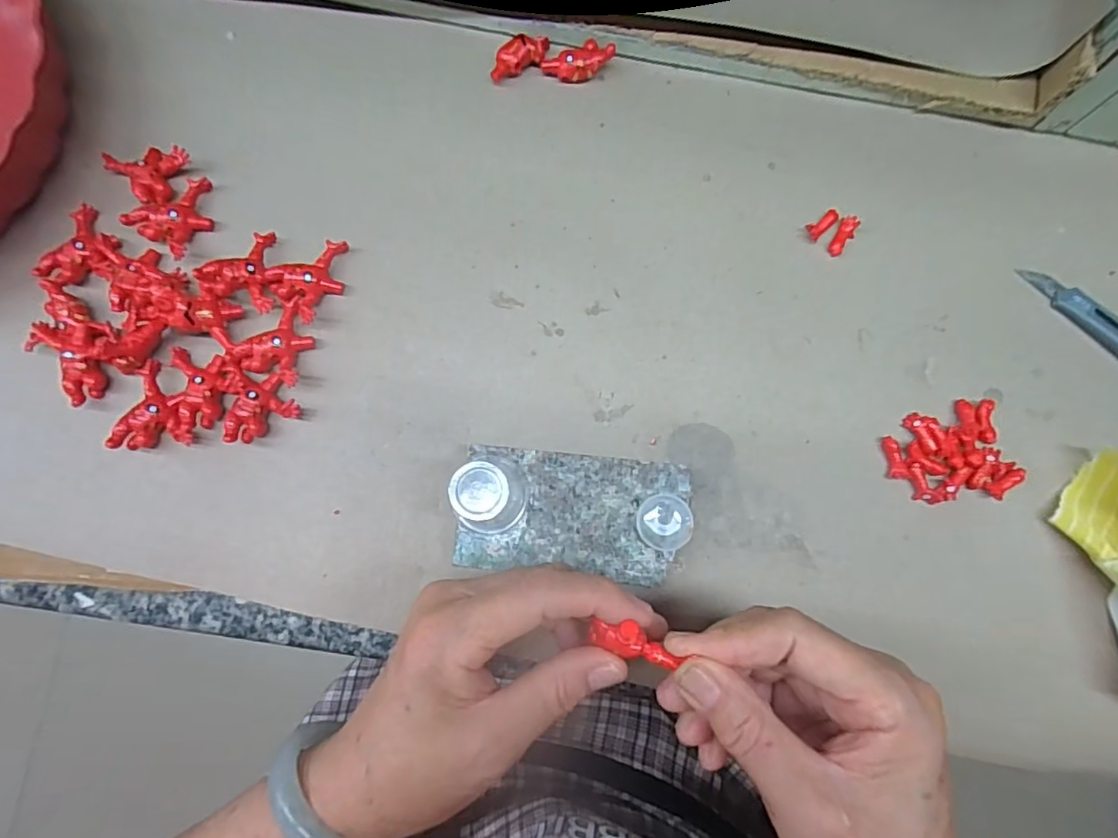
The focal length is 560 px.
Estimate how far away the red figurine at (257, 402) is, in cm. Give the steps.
Edge pixels: (224, 414), (301, 414)
Physical size: about 4.1 cm
Size in the image = 301 - 224 = 77 px
Depth = focal length * physical size / size in the image = 560 * 4.1 / 77 = 29.8 cm
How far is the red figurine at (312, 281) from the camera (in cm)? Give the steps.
Edge pixels: (266, 285), (349, 248)
Physical size: about 5.1 cm
Size in the image = sqrt((349 - 266)^2 + (285 - 248)^2) = 91 px
Depth = focal length * physical size / size in the image = 560 * 5.1 / 91 = 31.4 cm
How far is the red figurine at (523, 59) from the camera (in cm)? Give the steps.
Edge pixels: (491, 72), (550, 43)
Physical size: about 3.9 cm
Size in the image = sqrt((550 - 491)^2 + (72 - 43)^2) = 66 px
Depth = focal length * physical size / size in the image = 560 * 3.9 / 66 = 33.1 cm
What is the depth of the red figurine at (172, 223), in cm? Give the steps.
Edge pixels: (124, 225), (210, 181)
Physical size: about 5.5 cm
Size in the image = sqrt((210 - 124)^2 + (225 - 181)^2) = 97 px
Depth = focal length * physical size / size in the image = 560 * 5.5 / 97 = 31.8 cm
